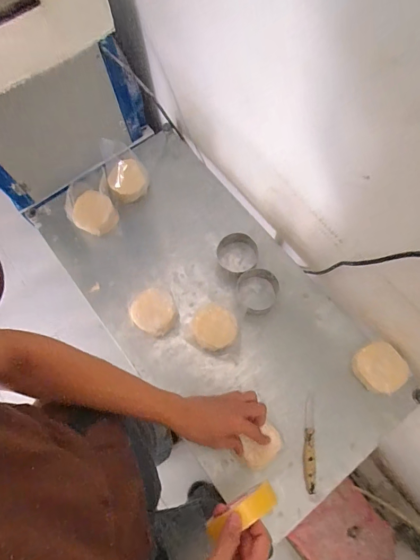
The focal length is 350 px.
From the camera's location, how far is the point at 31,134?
793 millimetres

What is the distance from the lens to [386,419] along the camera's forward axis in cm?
61.4

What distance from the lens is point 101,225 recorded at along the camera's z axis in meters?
0.73

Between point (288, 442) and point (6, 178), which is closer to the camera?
point (288, 442)

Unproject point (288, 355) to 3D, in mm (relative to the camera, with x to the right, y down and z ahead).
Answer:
(152, 146, 682)

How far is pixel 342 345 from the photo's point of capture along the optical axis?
67.3 cm

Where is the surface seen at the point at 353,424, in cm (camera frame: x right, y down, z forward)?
(25.2, 25.3, 61.9)

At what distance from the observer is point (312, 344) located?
2.245ft

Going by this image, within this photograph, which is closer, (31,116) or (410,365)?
(410,365)

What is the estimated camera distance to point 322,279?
712mm

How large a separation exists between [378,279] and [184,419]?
0.36 m

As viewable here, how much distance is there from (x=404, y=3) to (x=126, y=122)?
60.2 centimetres

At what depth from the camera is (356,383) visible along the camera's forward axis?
0.64 meters

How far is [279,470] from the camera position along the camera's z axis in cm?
59.8

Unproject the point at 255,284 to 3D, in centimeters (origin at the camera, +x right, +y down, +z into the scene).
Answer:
(9.5, 0.9, 73.9)

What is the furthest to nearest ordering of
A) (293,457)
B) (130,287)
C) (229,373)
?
(130,287) > (229,373) > (293,457)

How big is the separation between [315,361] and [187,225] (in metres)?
0.39

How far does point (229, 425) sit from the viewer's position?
0.52 metres

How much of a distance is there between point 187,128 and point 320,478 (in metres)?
0.76

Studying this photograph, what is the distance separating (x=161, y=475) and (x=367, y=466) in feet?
2.35

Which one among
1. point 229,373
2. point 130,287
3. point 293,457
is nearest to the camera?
point 293,457

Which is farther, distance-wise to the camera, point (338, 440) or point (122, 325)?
point (122, 325)

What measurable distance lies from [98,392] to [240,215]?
0.48 m
